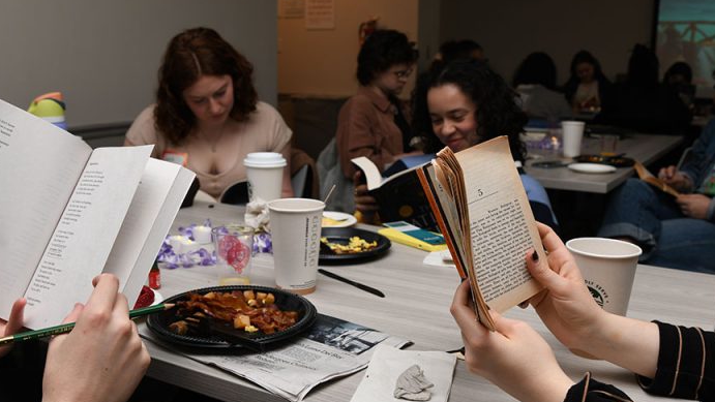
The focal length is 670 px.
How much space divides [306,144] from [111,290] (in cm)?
526

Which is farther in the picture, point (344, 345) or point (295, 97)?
point (295, 97)

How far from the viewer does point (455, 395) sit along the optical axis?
0.86 metres

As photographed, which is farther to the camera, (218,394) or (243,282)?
(243,282)

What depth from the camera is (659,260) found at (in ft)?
7.84

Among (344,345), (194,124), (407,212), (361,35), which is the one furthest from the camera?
(361,35)

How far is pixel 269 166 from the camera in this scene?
172 centimetres

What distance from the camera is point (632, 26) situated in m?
6.93

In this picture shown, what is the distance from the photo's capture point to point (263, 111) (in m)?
2.71

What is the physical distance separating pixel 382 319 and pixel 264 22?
3.49 m

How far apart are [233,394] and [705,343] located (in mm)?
631

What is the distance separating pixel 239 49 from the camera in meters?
4.09

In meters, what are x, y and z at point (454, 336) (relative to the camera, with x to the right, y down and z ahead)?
(0.15, 0.21, 1.05)

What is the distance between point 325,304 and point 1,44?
2350mm

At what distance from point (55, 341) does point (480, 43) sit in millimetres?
7258

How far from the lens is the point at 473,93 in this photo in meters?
2.08

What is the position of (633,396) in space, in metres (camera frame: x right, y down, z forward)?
(0.36, 0.25, 0.85)

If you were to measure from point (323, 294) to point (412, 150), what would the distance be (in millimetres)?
2166

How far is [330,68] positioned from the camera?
5.97m

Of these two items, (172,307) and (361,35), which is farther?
(361,35)

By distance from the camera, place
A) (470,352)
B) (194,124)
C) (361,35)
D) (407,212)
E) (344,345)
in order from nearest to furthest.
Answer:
1. (470,352)
2. (344,345)
3. (407,212)
4. (194,124)
5. (361,35)

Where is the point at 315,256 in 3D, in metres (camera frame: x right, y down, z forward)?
(-0.08, 0.10, 1.22)

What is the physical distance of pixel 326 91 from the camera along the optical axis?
5.97m
